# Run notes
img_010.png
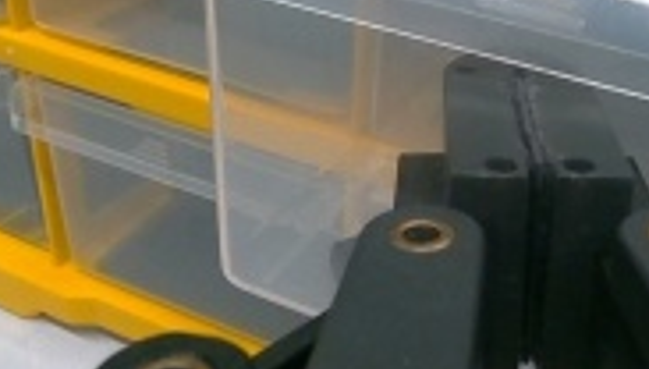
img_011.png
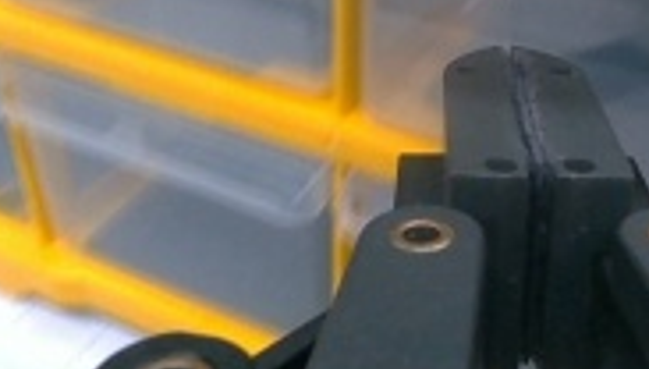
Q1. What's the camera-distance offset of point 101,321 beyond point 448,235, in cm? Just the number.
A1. 22.7

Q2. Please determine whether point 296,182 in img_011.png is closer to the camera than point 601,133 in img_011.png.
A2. No.

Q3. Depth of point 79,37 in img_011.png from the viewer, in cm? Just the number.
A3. 22.3

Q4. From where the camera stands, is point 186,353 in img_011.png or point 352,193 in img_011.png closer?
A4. point 186,353 in img_011.png

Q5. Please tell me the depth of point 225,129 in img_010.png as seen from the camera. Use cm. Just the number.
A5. 15.1

